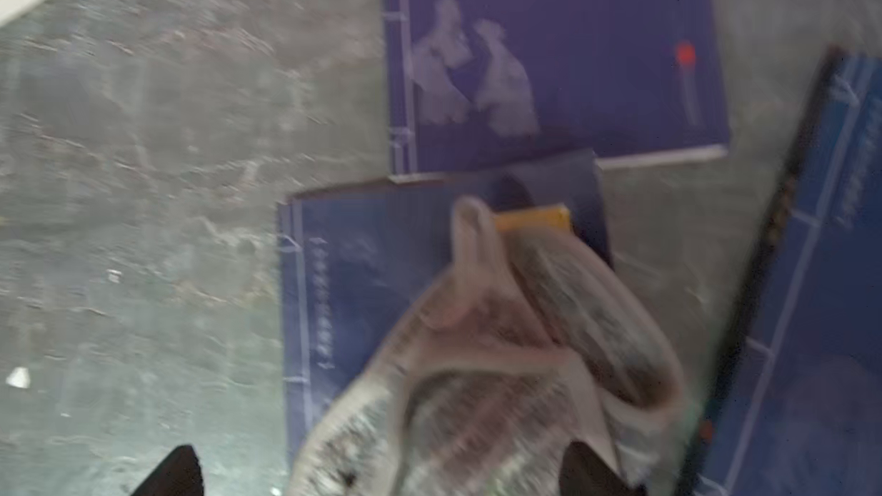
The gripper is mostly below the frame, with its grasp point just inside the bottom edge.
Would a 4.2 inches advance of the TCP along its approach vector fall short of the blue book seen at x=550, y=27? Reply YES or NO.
YES.

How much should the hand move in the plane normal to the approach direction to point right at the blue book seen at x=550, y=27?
2.8 inches to the right, 2.4 inches up.

